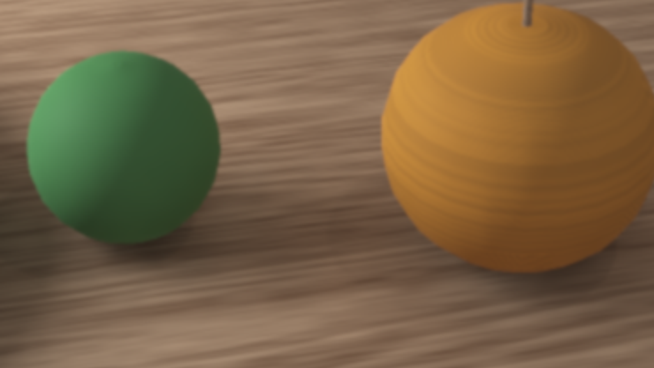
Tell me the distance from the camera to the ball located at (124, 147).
444 mm

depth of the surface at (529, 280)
465 mm

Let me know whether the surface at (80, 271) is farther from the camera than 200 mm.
Yes

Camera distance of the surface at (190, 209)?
464 mm

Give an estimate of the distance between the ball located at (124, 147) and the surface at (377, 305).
84 mm

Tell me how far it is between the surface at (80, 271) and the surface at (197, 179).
46 mm

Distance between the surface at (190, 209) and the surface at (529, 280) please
100 mm

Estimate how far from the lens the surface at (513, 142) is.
422 mm

